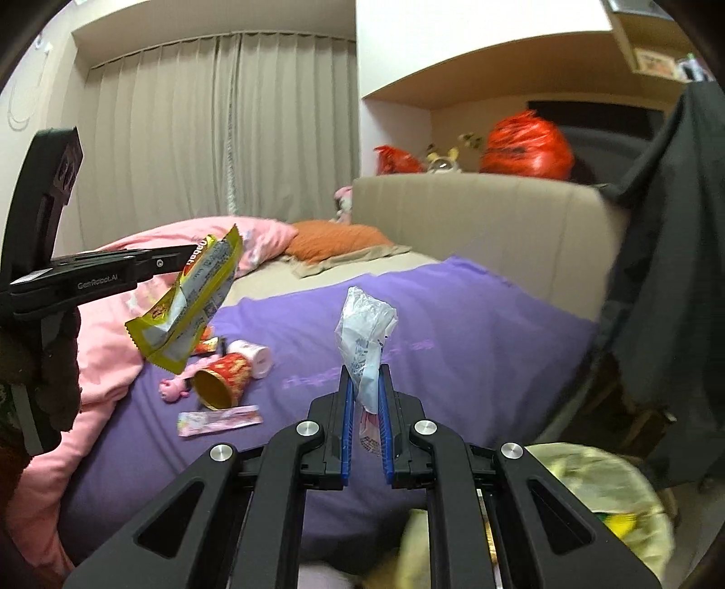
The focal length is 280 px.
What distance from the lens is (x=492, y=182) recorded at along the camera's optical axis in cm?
77.2

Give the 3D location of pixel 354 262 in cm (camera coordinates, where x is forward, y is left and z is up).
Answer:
(101.1, 3.0, 14.9)

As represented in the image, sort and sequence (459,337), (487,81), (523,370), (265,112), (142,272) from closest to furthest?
1. (142,272)
2. (523,370)
3. (459,337)
4. (487,81)
5. (265,112)

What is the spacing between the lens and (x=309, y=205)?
2.230 metres

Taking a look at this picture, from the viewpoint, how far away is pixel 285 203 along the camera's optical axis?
2.141m

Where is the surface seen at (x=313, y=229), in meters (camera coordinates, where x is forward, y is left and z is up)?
(1.151, 0.208, 0.313)

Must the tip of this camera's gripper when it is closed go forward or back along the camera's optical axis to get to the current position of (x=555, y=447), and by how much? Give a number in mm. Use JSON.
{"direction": "forward", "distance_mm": 97}

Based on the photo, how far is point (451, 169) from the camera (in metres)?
1.347

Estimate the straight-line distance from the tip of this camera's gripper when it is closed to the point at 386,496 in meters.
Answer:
0.196

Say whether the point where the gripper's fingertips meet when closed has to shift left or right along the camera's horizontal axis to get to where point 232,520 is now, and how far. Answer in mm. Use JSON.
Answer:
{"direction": "left", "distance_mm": 35}

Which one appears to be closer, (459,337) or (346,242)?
(459,337)

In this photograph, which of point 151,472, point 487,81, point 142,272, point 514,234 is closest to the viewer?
point 142,272

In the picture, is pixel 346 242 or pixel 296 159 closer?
pixel 346 242

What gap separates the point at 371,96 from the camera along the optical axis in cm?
138.0

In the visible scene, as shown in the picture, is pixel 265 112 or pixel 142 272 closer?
pixel 142 272

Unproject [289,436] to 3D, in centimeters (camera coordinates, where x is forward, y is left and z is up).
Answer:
(7.2, 2.1, -3.8)

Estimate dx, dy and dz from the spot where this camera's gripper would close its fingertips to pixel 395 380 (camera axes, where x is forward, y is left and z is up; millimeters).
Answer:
(271, -47, -77)

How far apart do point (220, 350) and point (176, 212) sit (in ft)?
6.280

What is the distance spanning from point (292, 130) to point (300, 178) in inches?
17.00

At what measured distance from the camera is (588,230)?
1.692 feet

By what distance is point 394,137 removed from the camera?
1597 millimetres

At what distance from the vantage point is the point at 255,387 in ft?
1.314

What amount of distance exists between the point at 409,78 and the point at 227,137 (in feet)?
4.731

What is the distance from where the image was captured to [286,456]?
64 mm

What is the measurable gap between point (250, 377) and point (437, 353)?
312 mm

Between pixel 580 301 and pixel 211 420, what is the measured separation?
0.822m

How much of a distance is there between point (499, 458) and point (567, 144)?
107.6 cm
